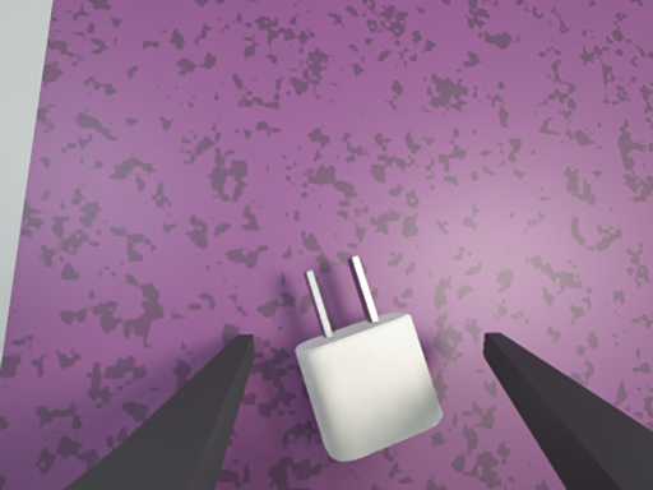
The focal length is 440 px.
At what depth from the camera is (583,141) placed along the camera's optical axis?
15.0 cm

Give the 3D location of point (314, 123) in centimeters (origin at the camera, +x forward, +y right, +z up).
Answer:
(13.3, -0.4, 3.6)

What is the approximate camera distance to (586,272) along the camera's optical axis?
14.4 cm

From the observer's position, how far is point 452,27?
0.478 ft

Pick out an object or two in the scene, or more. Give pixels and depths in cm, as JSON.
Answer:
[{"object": "charger", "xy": [366, 378], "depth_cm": 10.5}]

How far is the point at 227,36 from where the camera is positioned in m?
0.13

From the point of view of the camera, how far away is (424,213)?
13.6cm

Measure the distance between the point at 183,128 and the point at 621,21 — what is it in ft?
0.52

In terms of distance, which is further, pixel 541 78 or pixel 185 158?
pixel 541 78

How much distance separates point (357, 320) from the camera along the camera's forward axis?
0.418ft

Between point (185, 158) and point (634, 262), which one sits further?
point (634, 262)

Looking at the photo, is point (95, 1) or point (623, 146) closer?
point (95, 1)

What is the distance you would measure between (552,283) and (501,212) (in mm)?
28

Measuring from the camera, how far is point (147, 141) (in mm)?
123

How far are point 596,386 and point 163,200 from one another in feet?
0.47

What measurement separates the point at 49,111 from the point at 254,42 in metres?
0.06

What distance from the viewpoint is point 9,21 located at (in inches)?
4.74

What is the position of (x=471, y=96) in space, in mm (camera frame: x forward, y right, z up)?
(144, 47, 48)
